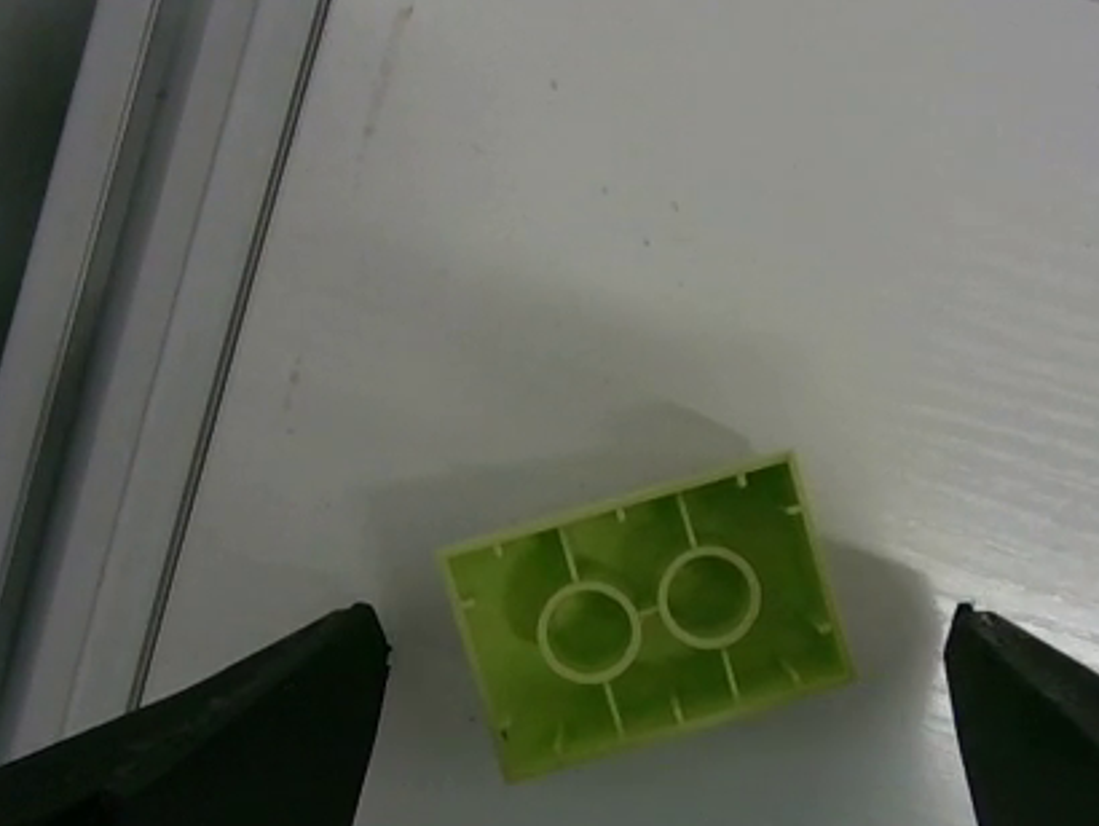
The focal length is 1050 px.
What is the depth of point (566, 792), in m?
0.16
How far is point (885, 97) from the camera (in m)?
0.15
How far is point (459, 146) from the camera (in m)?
0.15
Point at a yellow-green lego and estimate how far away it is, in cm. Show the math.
Pixel: (647, 618)
Endpoints: (471, 669), (820, 567)
Size in pixels = sqrt((820 - 471)^2 + (669 - 567)^2) = 364 px
Actual size: about 4.8 cm
Distance from the camera = focal length * actual size / size in pixels = 1050 * 4.8 / 364 = 13.8 cm
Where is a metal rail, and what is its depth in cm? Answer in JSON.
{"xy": [138, 261], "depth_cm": 14.8}
